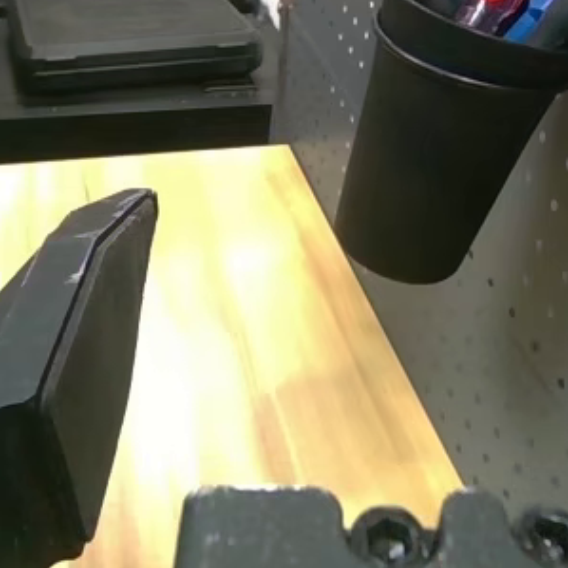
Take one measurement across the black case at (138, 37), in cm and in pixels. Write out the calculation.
True span ~ 33.5 cm
Edge pixels: (12, 42), (257, 33)
Span in the image = sqrt((257 - 12)**2 + (42 - 33)**2) = 245 px
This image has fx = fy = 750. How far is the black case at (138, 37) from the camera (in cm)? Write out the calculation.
Distance = focal length * true span / span in the image = 750 * 33.5 / 245 = 102.6 cm
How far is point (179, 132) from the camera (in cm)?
103.8
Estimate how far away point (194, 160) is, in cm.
73.9
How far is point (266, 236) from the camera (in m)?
0.66
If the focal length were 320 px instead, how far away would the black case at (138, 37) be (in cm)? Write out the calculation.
Distance = focal length * true span / span in the image = 320 * 33.5 / 245 = 43.8 cm
